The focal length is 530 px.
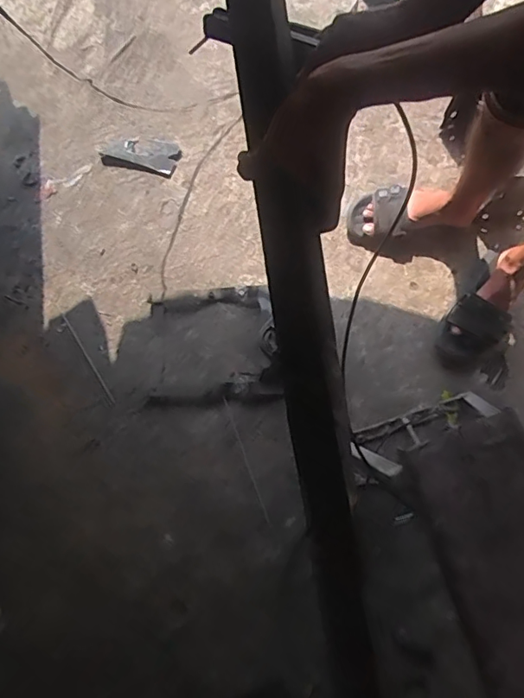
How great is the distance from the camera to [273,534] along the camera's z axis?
1166 millimetres

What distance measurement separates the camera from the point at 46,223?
125.6cm

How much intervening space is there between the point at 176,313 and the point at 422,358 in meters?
0.546

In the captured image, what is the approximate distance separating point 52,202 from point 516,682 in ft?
4.035

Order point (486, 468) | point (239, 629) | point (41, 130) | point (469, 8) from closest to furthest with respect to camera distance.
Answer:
point (469, 8) → point (486, 468) → point (239, 629) → point (41, 130)

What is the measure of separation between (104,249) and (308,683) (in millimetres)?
994

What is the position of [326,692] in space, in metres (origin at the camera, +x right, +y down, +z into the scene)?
(0.125, 0.655, 1.136)

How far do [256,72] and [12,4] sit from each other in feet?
3.940

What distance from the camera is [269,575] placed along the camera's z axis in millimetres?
1152

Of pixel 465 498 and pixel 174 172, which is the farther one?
pixel 174 172

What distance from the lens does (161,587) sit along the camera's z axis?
1.180 meters

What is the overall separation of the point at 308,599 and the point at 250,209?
828 millimetres

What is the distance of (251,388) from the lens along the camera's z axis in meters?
1.161

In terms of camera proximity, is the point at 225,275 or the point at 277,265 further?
the point at 225,275

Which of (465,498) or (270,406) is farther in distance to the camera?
(270,406)

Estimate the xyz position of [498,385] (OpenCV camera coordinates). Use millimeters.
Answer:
(505, 73, 1156)

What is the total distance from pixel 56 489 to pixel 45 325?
0.360 m

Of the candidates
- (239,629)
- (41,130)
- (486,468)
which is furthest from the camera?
(41,130)

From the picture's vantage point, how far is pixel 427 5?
40.9 cm

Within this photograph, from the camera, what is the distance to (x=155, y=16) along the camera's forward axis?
3.945 ft

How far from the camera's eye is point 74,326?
4.021 ft

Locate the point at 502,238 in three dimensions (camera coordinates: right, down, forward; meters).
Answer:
(0.538, -0.248, 1.161)

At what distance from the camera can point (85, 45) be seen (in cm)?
123.6
